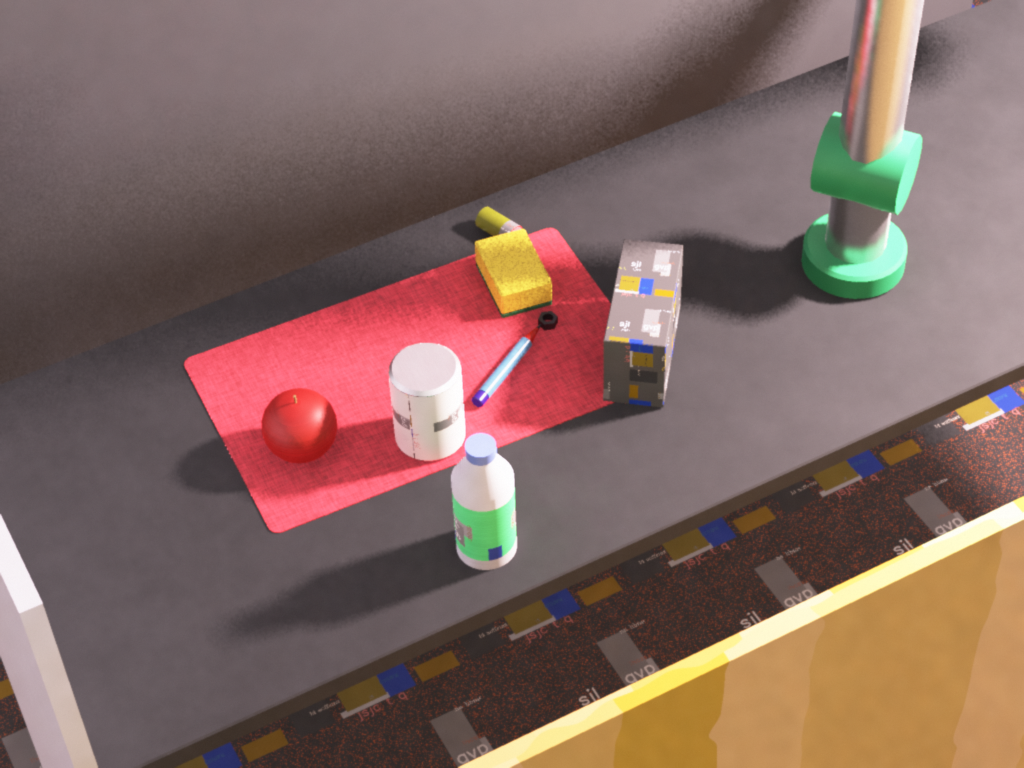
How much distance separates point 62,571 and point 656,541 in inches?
23.70

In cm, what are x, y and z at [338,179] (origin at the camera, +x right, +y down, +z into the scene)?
(-22.0, -25.9, 260.1)

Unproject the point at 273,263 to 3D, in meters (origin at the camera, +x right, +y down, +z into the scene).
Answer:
(-0.307, -0.155, 2.644)

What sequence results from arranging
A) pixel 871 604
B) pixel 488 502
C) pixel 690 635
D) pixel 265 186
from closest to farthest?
1. pixel 871 604
2. pixel 488 502
3. pixel 265 186
4. pixel 690 635

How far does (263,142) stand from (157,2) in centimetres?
26.8

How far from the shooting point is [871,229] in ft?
7.356

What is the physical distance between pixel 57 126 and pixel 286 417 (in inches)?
19.25

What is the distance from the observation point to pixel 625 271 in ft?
7.194

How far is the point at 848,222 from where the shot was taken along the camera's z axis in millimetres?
2238

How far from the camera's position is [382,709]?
3044 millimetres

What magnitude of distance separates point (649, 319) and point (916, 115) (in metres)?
0.557

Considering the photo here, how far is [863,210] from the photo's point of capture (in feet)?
7.281

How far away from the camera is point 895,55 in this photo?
2067 millimetres

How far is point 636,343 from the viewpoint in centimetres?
212.3

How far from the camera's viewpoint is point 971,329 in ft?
7.401

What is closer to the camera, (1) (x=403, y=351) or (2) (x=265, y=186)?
(1) (x=403, y=351)

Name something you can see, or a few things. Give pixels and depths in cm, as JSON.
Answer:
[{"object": "sponge", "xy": [513, 273], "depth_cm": 227.8}, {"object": "bottle", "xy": [484, 505], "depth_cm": 197.8}]

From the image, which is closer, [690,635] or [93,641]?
[93,641]
